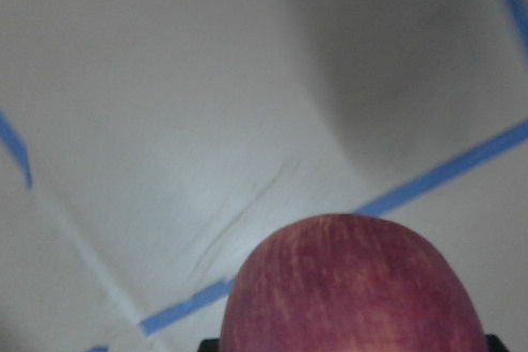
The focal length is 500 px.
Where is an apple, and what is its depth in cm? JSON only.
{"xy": [352, 332], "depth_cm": 11.9}
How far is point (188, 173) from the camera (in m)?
0.255
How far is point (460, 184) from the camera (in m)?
0.253
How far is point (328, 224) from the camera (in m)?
0.148
